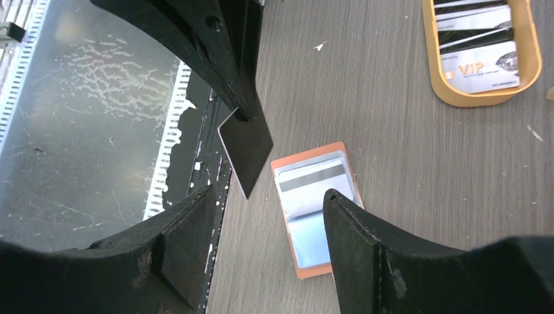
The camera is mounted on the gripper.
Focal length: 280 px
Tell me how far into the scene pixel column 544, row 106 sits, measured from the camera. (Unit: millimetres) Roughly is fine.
338 millimeters.
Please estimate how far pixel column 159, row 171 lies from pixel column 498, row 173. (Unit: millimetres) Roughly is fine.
460 millimeters.
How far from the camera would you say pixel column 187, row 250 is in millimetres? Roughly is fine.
103 millimeters.
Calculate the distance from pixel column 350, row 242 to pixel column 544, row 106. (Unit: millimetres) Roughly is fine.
396 millimeters.
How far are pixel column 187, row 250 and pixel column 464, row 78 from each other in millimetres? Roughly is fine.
390 millimeters.
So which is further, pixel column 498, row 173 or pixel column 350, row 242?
Pixel column 498, row 173.
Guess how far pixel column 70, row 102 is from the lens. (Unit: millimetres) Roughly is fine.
508 millimeters.
